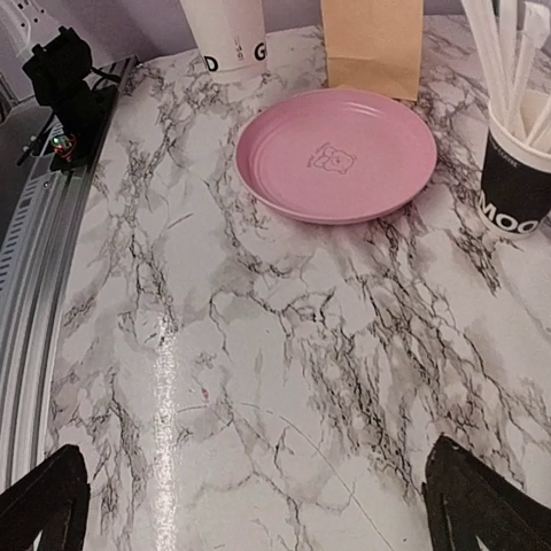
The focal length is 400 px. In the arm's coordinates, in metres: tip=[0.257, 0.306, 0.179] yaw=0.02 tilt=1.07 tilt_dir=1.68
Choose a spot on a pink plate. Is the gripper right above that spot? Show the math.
Pink plate: at (330, 155)
Going straight down, the gripper lands at: (299, 496)
Gap right in the image ≈ 0.054 m
Gap up in the image ≈ 0.307 m
Image right, in the arm's axes = (cos(yaw), sin(yaw)) = (cos(0.02), sin(0.02)) = (1.000, 0.020)
Image up, in the arm's axes = (-sin(yaw), cos(yaw)) = (-0.020, 1.000)
Move = gap right · image right + gap up · image up = 0.054 · (1.000, 0.020) + 0.307 · (-0.020, 1.000) = (0.048, 0.308) m
Goal = tip + move = (0.257, 0.306) + (0.048, 0.308) = (0.305, 0.614) m
Length of the move = √(0.048² + 0.308²) = 0.312 m
Lined up (within 0.02 m)? 0.312 ≥ 0.02, so no
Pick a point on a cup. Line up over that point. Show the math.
Cup: at (229, 29)
Going straight down, the gripper lands at: (299, 496)
Gap right in the image ≈ -0.026 m
Gap up in the image ≈ 0.370 m
Image right, in the arm's axes = (cos(yaw), sin(yaw)) = (cos(0.02), sin(0.02)) = (1.000, 0.020)
Image up, in the arm's axes = (-sin(yaw), cos(yaw)) = (-0.020, 1.000)
Move = gap right · image right + gap up · image up = -0.026 · (1.000, 0.020) + 0.370 · (-0.020, 1.000) = (-0.033, 0.369) m
Goal = tip + move = (0.257, 0.306) + (-0.033, 0.369) = (0.224, 0.675) m
Length of the move = √((-0.033)² + 0.369²) = 0.370 m
Lined up to begin with (within 0.02 m)? 0.370 ≥ 0.02, so no
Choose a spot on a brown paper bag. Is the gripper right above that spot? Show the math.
Brown paper bag: at (373, 37)
Going straight down, the gripper lands at: (299, 496)
Gap right in the image ≈ 0.125 m
Gap up in the image ≈ 0.412 m
Image right, in the arm's axes = (cos(yaw), sin(yaw)) = (cos(0.02), sin(0.02)) = (1.000, 0.020)
Image up, in the arm's axes = (-sin(yaw), cos(yaw)) = (-0.020, 1.000)
Move = gap right · image right + gap up · image up = 0.125 · (1.000, 0.020) + 0.412 · (-0.020, 1.000) = (0.117, 0.414) m
Goal = tip + move = (0.257, 0.306) + (0.117, 0.414) = (0.374, 0.720) m
Length of the move = √(0.117² + 0.414²) = 0.430 m
Lined up (within 0.02 m)? 0.430 ≥ 0.02, so no
